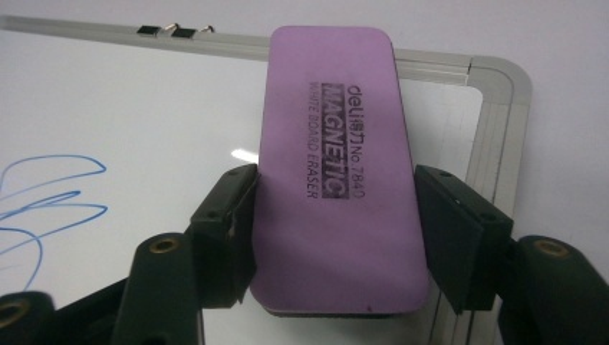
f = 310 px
**Question:** Say how far pixel x=165, y=46 is from pixel x=49, y=109.
[1] 3.6 inches [2] 1.7 inches [3] 7.6 inches
**Answer:** [1] 3.6 inches

**Question:** distance pixel x=17, y=155 and pixel x=358, y=161
[1] 1.0 inches [2] 9.0 inches [3] 4.4 inches [4] 2.1 inches
**Answer:** [2] 9.0 inches

**Question:** How far is pixel x=533, y=239 from where the picture was taken?
[1] 5.0 inches [2] 2.5 inches [3] 1.3 inches
**Answer:** [2] 2.5 inches

**Question:** Checking: how far is pixel x=17, y=155 from my camera right now?
[1] 11.8 inches [2] 7.8 inches [3] 17.8 inches
**Answer:** [2] 7.8 inches

**Question:** Measure how far pixel x=375, y=242 and pixel x=431, y=79 are from each other.
[1] 3.9 inches [2] 18.8 inches [3] 6.6 inches [4] 11.1 inches
**Answer:** [1] 3.9 inches

